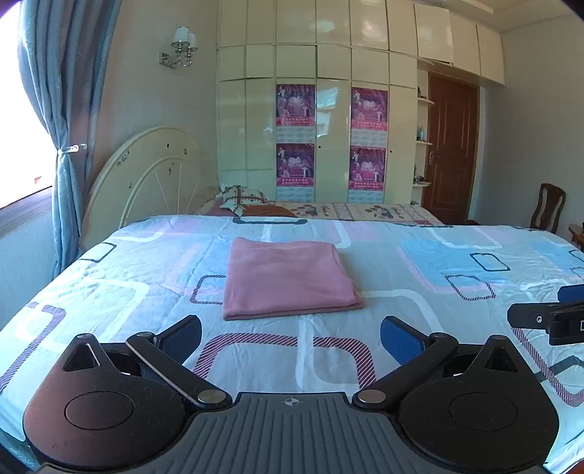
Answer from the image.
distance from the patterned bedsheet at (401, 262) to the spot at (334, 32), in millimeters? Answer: 2632 millimeters
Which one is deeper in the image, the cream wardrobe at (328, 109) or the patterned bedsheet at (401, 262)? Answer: the cream wardrobe
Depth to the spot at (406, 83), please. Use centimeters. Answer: 227.0 centimeters
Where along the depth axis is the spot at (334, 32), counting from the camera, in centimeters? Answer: 204.1 centimeters
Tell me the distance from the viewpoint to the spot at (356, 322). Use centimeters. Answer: 44.7 centimeters
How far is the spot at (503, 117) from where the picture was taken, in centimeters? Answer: 232.8 centimeters
